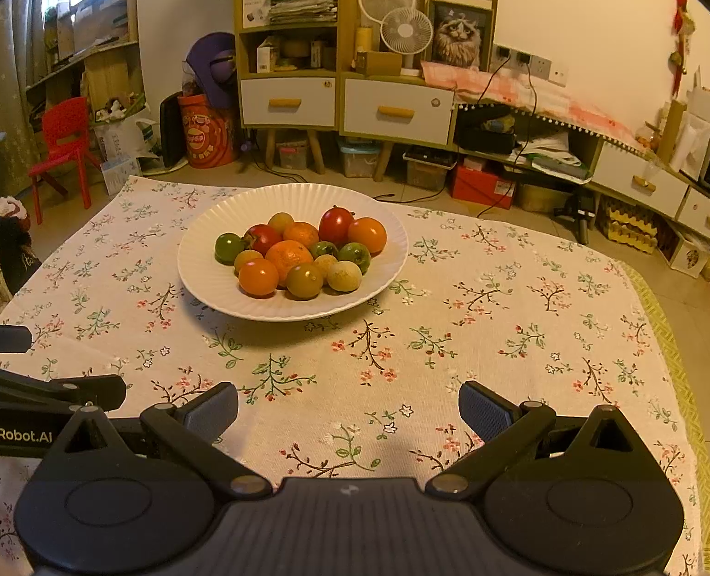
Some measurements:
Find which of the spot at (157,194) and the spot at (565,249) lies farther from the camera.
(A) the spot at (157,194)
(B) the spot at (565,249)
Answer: A
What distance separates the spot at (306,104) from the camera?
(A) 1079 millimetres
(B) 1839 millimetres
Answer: A
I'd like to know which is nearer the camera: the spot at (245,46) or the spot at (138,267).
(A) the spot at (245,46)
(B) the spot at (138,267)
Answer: B
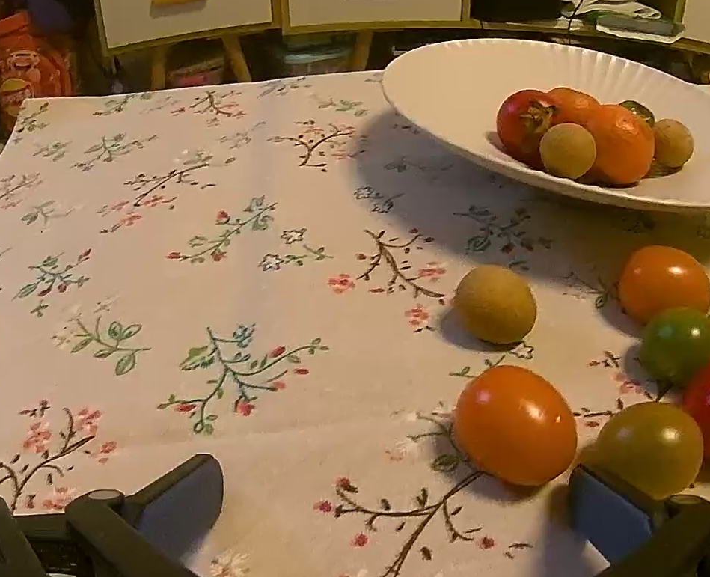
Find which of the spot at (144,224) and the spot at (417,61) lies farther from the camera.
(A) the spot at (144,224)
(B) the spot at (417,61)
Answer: B
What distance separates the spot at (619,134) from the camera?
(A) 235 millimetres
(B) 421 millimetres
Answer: A
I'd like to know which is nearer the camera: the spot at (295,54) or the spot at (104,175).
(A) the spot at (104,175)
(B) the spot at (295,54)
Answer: A
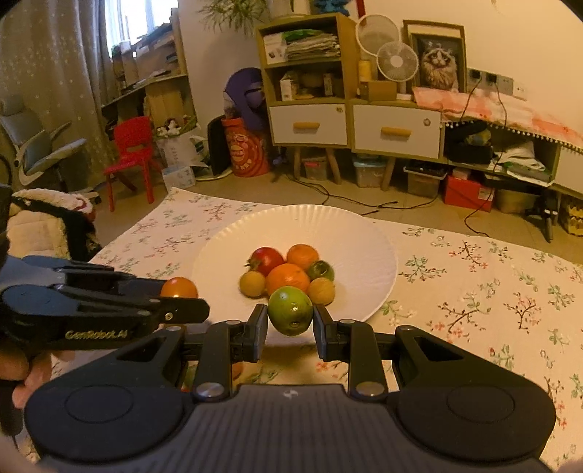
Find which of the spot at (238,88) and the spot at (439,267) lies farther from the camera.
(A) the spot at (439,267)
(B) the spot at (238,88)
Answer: B
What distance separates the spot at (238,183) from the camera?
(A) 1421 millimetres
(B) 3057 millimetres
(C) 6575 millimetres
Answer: A
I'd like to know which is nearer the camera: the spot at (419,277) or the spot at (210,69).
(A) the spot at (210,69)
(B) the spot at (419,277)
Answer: B
